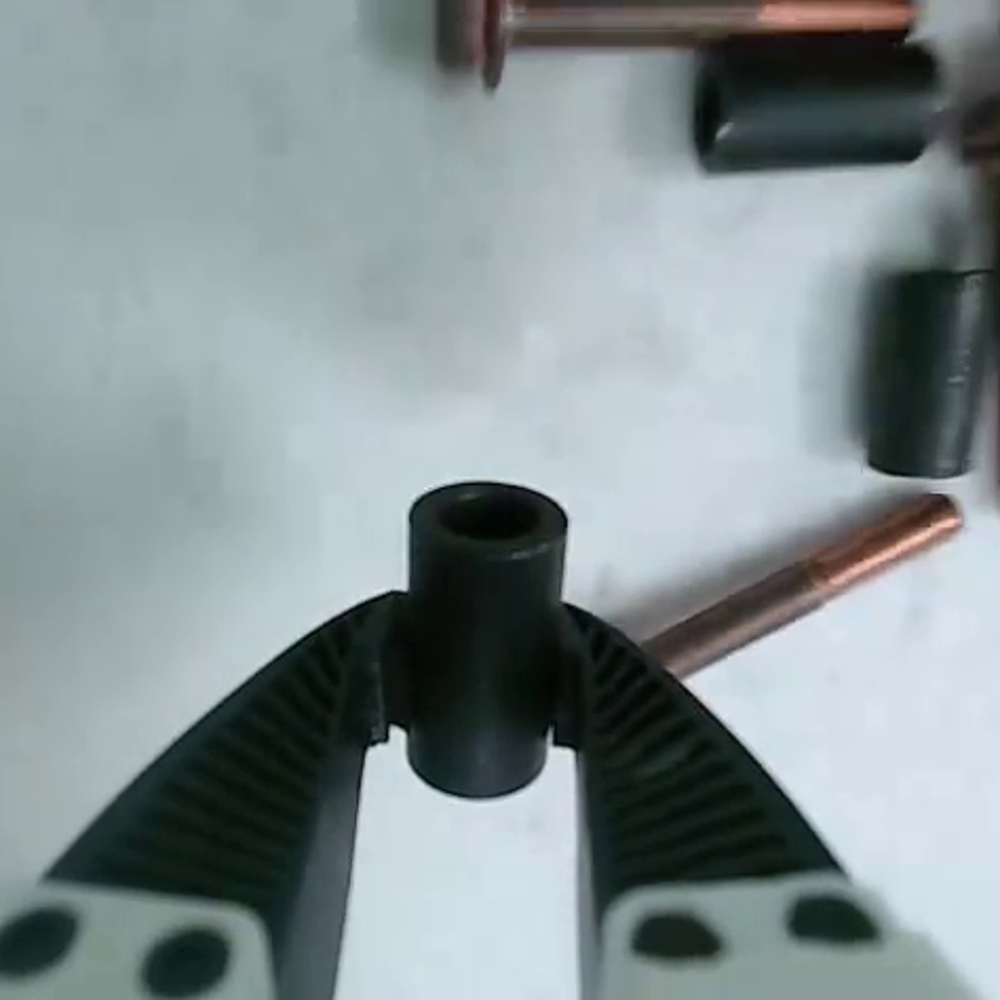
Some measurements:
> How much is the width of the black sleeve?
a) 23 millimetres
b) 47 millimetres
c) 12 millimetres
a
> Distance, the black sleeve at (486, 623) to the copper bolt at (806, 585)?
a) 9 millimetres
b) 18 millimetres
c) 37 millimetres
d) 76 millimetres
d
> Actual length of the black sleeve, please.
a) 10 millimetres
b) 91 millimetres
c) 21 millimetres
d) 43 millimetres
d
